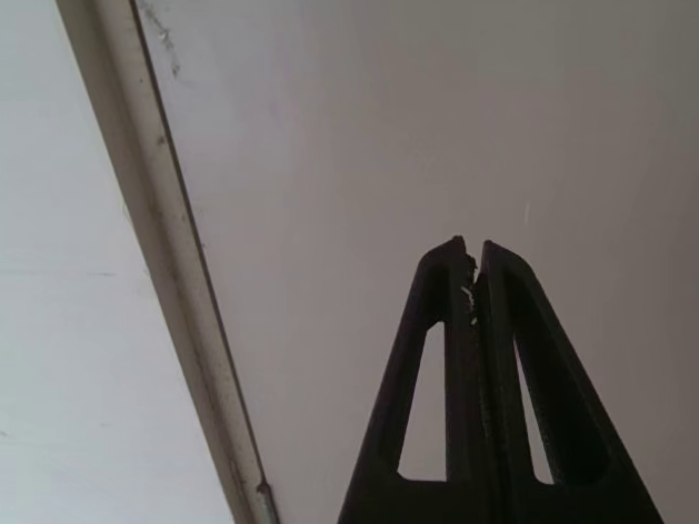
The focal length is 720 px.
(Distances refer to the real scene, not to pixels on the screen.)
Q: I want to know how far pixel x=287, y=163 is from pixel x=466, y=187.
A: 0.132 meters
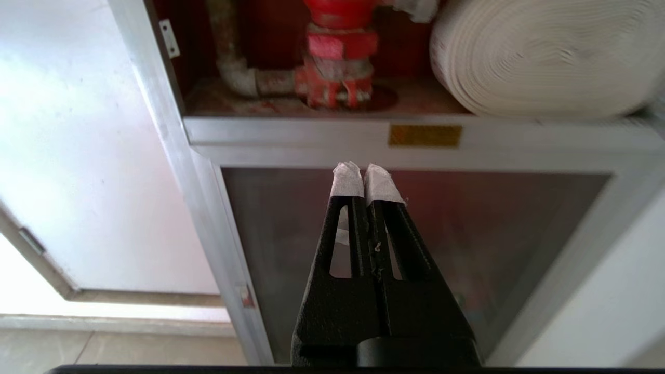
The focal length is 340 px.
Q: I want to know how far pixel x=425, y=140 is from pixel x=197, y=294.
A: 0.977 meters
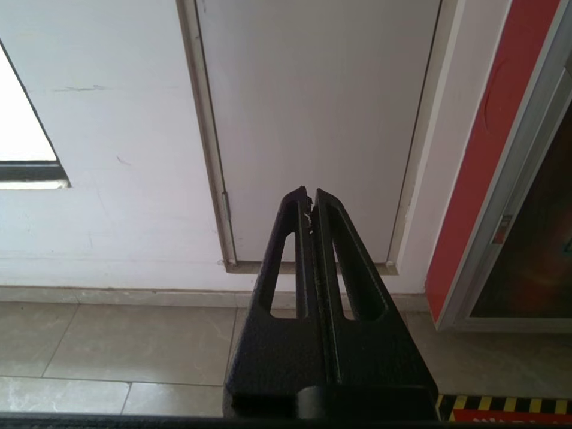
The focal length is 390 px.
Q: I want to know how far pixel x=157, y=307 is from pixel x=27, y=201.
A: 0.556 meters
